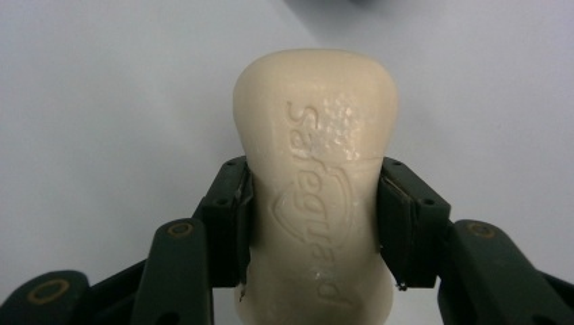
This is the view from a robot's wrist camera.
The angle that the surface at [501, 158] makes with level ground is 0°.
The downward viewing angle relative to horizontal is 84°.
